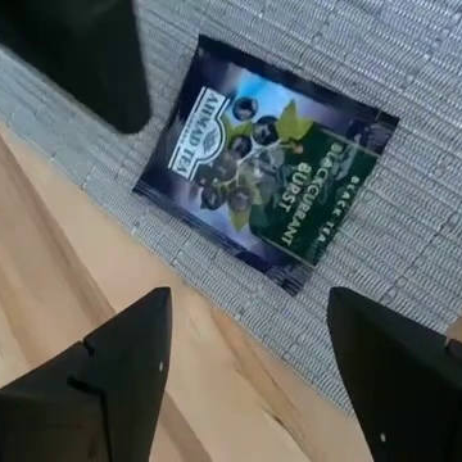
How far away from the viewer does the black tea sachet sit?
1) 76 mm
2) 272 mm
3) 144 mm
3)

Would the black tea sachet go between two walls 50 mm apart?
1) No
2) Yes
1)

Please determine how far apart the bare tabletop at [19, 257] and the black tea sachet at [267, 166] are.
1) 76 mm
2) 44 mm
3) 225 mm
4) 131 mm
4)

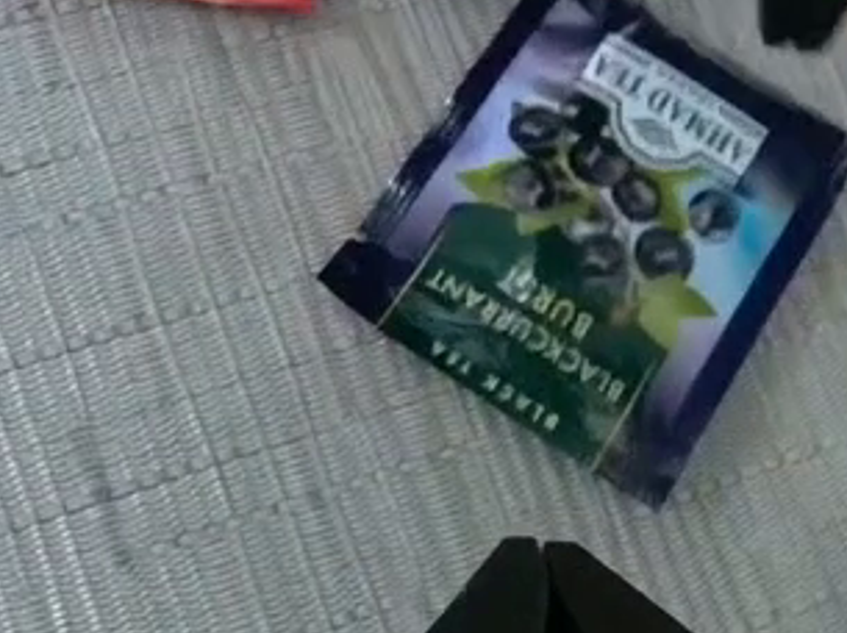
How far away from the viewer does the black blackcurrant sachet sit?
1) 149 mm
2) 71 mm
1)

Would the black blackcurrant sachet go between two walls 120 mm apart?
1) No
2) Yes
2)

